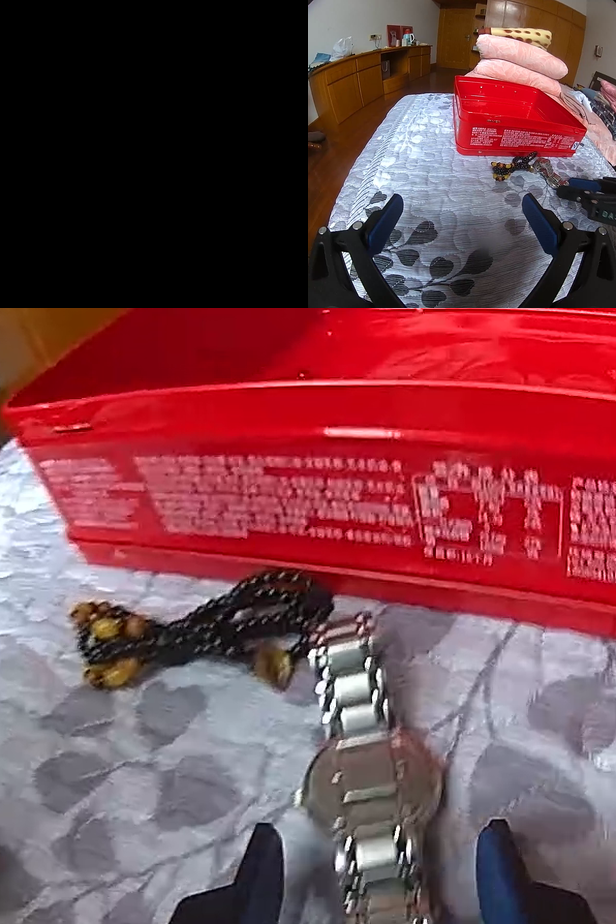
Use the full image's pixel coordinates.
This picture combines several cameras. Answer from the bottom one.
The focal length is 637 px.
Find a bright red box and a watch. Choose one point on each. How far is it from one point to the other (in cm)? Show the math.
Bright red box: at (452, 518), depth ~ 14.4 cm
Watch: at (373, 797), depth ~ 13.0 cm
Offset in the image plane ~ 6.4 cm
Depth offset = 14.4 - 13.0 = 1.4 cm
Distance = sqrt(offset in the image plane**2 + depth offset**2) = sqrt(6.4**2 + 1.4**2) = 6.6 cm
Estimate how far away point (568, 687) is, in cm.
15.1
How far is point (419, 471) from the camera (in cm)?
13.6
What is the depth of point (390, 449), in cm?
13.3
